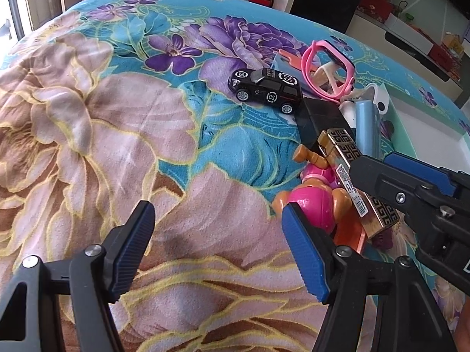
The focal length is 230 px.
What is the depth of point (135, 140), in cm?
16.2
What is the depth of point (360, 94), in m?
0.216
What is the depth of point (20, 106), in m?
0.148
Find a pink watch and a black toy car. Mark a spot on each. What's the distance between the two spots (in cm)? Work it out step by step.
Pink watch: pixel (335, 92), depth ~ 20.4 cm
Black toy car: pixel (265, 85), depth ~ 20.2 cm
Offset across the image ~ 7.3 cm
Depth offset = 20.4 - 20.2 = 0.2 cm
Distance = sqrt(offset across the image**2 + depth offset**2) = sqrt(7.3**2 + 0.2**2) = 7.3 cm
